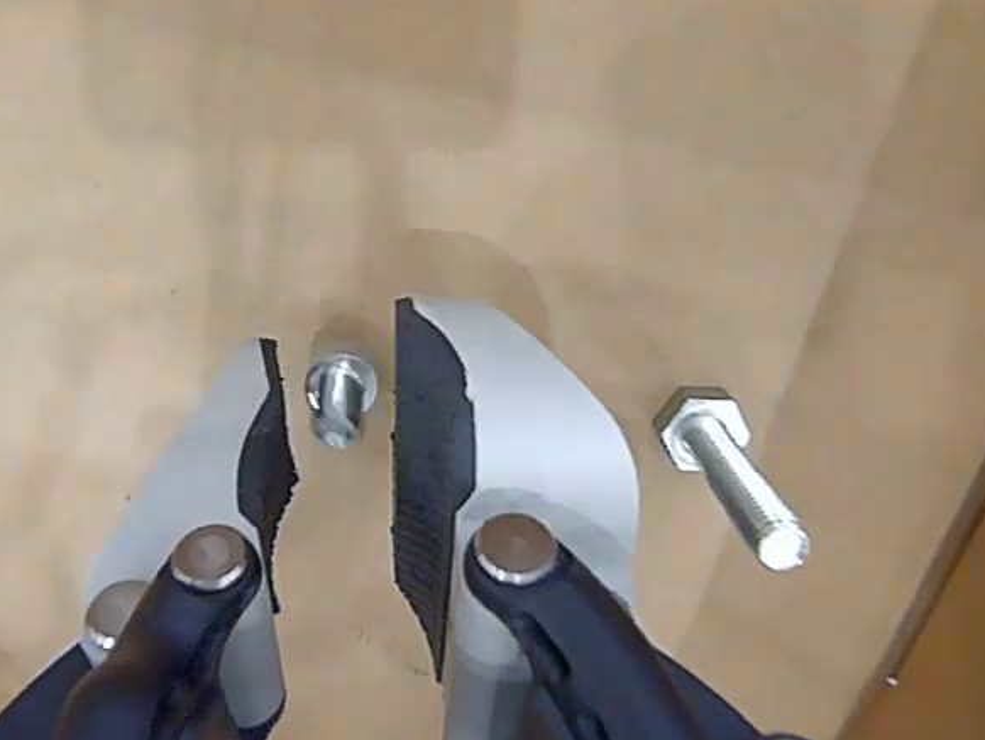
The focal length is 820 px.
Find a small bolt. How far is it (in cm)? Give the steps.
Location: (339, 400)
Endpoints: (341, 349), (341, 447)
Size in pixels = 447 - 349 = 98 px
Physical size: about 1.6 cm
Depth = focal length * physical size / size in pixels = 820 * 1.6 / 98 = 13.4 cm
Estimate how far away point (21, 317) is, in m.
0.144
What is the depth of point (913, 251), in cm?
12.7
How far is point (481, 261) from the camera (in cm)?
13.5
